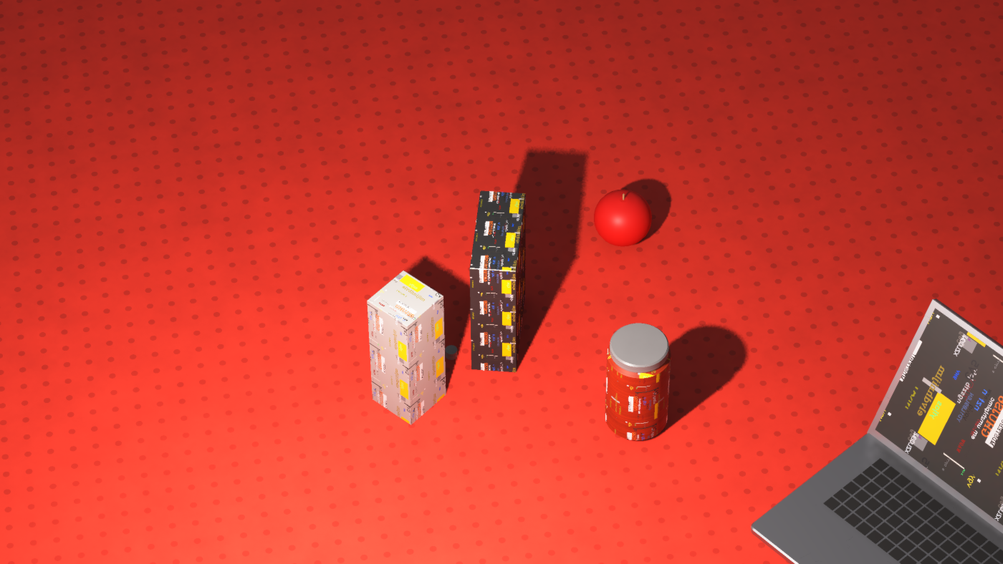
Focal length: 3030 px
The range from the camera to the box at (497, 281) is 13.2 ft.
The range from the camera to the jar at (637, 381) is 13.0 ft.
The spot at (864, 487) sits 13.1 ft from the camera.
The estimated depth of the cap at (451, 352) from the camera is 13.7 ft.
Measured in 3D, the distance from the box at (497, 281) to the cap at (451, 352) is 0.6 ft.
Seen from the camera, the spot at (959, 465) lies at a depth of 13.0 ft.
